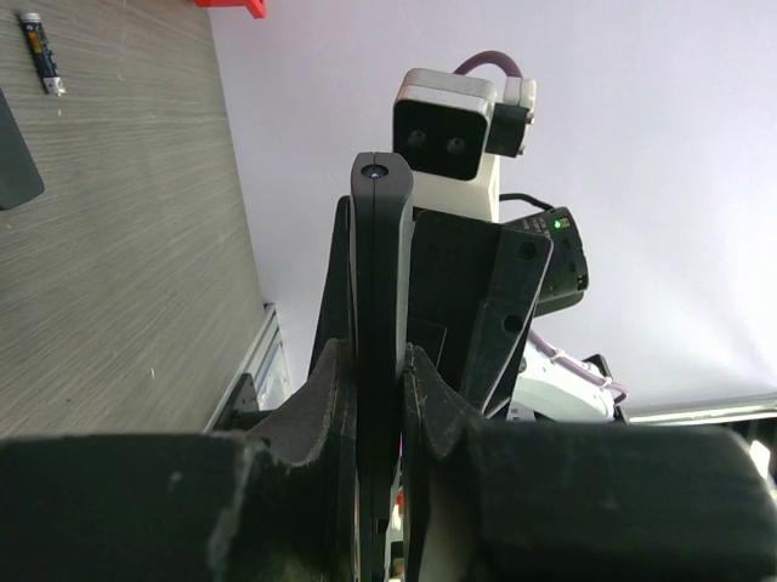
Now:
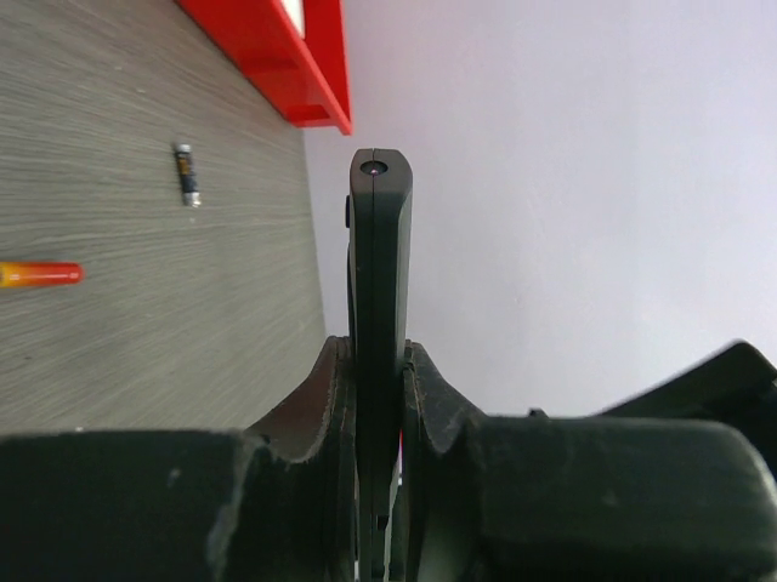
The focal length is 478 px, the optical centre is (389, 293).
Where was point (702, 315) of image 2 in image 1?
[626, 220]
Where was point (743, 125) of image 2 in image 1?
[681, 20]
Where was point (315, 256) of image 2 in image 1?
[233, 160]
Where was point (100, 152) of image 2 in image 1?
out of view
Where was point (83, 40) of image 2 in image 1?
out of view
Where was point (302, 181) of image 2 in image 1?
[212, 73]
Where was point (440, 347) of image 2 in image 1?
hidden
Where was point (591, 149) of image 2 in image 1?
[528, 43]
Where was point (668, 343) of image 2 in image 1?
[593, 248]
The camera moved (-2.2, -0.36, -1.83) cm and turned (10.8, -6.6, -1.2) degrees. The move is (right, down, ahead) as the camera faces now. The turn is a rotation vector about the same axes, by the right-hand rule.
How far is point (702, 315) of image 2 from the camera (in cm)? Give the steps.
In image 1: (626, 220)
Lens distortion: small
Corrected for the turn = (626, 220) rotated by (-10.8, 6.6, 1.2) degrees = (697, 315)
Disparity in x = 697 - 702 = -5 px, too small to triangulate
Estimated depth ≈ 73.7 cm
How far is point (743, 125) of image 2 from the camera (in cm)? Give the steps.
In image 1: (681, 20)
Lens distortion: small
Corrected for the turn = (681, 20) rotated by (-10.8, 6.6, 1.2) degrees = (738, 120)
Disparity in x = 738 - 743 = -5 px, too small to triangulate
Estimated depth ≈ 69.1 cm
